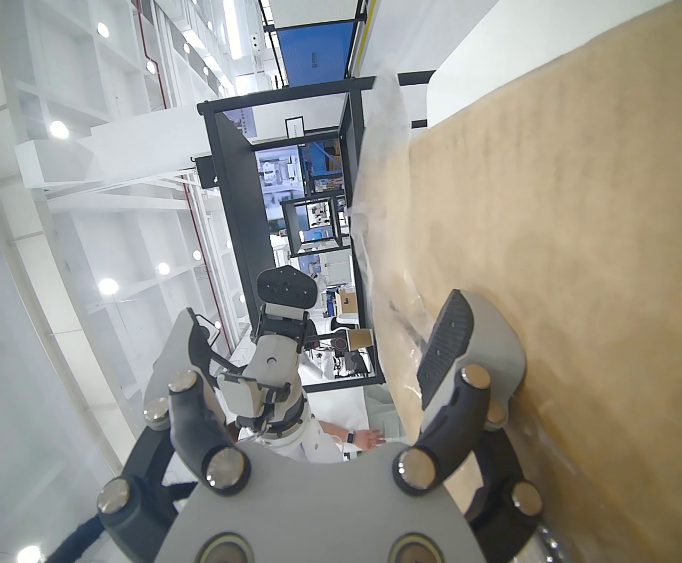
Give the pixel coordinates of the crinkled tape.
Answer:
[381,160]

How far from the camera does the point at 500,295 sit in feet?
0.29

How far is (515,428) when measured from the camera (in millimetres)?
80

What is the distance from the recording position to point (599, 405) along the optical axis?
56 mm

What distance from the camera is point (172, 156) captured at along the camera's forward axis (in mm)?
2985

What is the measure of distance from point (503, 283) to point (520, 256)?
1.2 centimetres

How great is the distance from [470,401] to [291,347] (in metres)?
0.20

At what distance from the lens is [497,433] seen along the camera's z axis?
0.240 ft

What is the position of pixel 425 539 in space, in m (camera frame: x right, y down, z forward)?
(0.017, 0.048, 0.045)

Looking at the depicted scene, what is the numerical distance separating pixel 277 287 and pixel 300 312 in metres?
0.03

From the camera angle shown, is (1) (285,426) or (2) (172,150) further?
(2) (172,150)

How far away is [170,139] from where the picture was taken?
115.74 inches

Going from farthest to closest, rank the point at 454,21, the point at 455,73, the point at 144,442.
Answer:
the point at 454,21, the point at 455,73, the point at 144,442

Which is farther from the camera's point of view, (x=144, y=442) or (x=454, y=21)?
(x=454, y=21)

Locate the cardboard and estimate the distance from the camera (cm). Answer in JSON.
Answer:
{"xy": [559, 240], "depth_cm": 6.4}

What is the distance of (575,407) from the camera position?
6.3cm

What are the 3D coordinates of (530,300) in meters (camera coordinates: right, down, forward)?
(0.060, 0.007, 0.076)

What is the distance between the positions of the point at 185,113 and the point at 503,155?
384.1 centimetres

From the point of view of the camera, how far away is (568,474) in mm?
65
